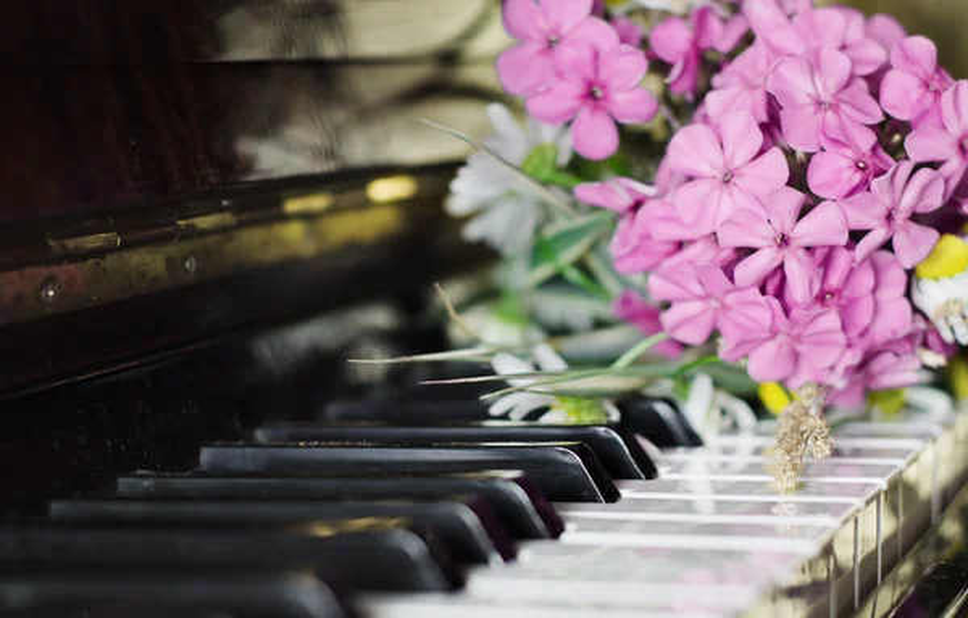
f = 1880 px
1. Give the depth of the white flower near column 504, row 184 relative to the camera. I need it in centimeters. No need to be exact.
The camera is 46 cm from the white flower near column 504, row 184.
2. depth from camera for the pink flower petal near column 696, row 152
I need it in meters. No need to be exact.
Roughly 0.39 m from the viewpoint.
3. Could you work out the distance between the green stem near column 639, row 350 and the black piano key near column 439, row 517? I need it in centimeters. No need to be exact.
About 10 cm apart.
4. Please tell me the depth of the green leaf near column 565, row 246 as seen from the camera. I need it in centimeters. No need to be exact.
It's roughly 47 cm from the lens.
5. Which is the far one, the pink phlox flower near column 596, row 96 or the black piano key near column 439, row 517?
Farther: the pink phlox flower
